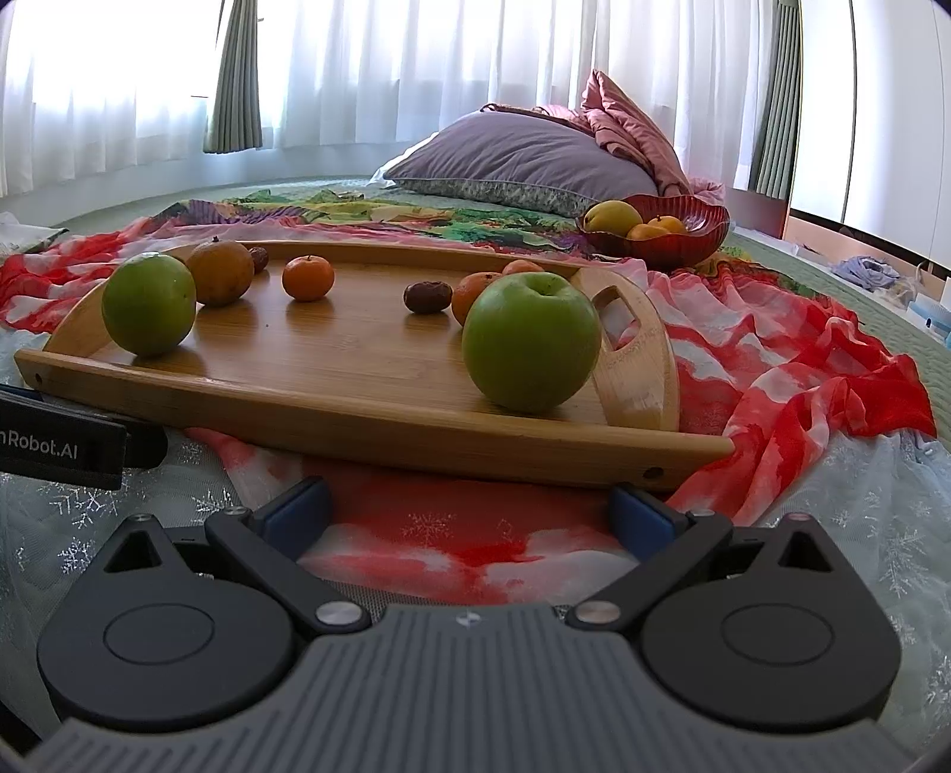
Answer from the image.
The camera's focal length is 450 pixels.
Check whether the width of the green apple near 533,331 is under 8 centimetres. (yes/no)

Yes

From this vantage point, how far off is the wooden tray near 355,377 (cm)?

20.4

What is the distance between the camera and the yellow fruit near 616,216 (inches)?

20.9

